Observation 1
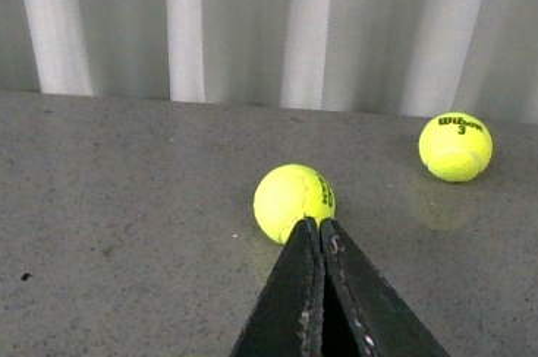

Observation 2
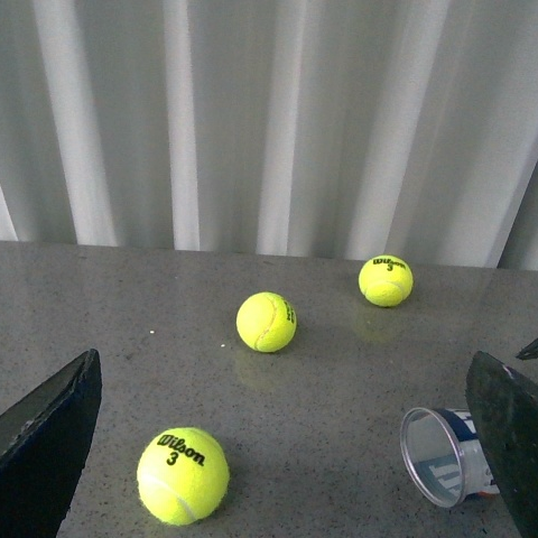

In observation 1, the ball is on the right.
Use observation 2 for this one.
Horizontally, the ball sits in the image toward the left.
